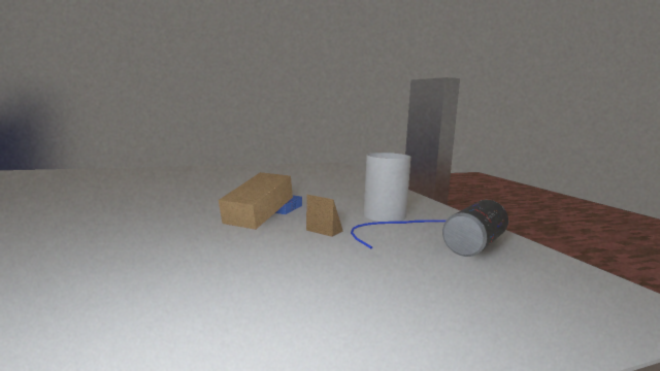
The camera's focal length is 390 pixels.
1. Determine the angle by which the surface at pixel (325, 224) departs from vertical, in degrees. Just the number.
0
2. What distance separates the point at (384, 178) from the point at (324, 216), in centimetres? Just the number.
15
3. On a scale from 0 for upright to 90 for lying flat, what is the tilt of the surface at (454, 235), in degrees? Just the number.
0
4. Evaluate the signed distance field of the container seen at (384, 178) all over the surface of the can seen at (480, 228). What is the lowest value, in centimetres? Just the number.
12
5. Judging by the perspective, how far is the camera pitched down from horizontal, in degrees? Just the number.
12
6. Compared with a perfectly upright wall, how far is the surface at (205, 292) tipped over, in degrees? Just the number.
90
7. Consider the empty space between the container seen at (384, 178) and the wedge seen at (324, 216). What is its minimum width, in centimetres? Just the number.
9
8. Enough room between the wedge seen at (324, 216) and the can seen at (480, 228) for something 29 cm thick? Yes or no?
no
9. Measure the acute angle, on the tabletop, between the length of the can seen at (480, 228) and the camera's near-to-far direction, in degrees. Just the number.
38
